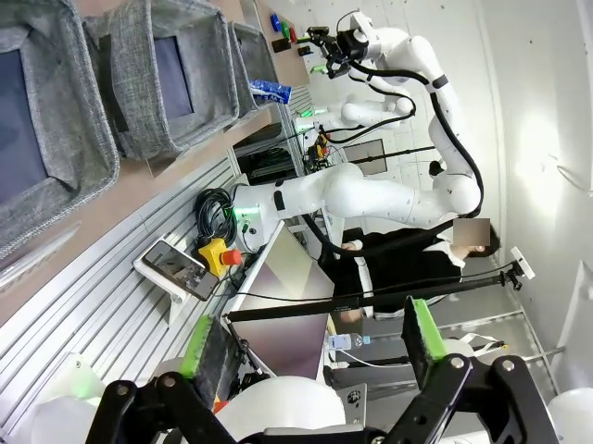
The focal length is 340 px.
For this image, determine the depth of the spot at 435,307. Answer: It's roughly 335.1 cm from the lens.
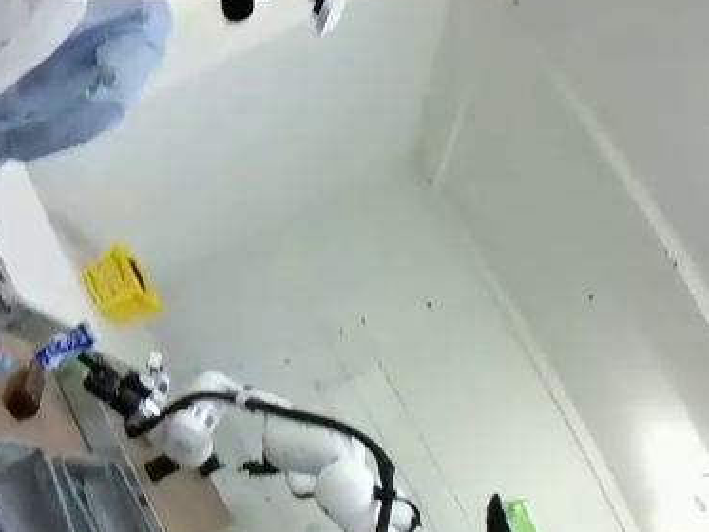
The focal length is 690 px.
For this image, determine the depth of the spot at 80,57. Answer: It's roughly 128.2 cm from the lens.
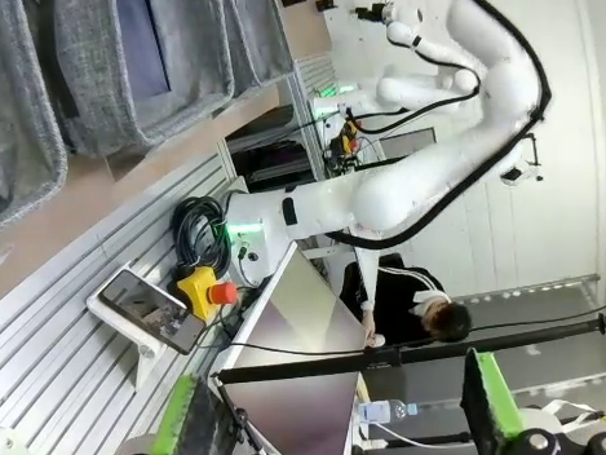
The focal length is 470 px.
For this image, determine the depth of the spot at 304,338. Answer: It's roughly 109.0 cm from the lens.
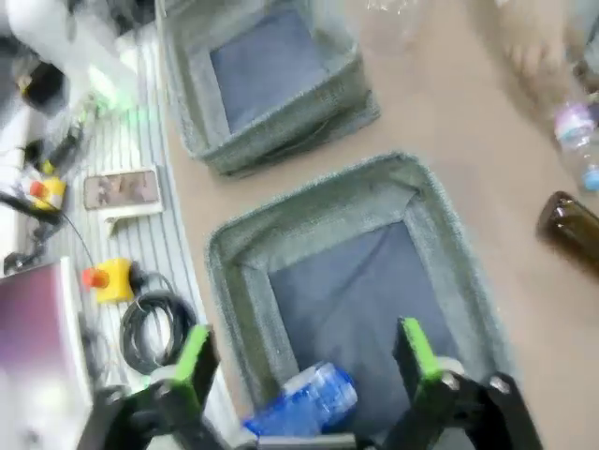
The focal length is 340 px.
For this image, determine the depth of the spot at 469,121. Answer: It's roughly 35.7 cm from the lens.
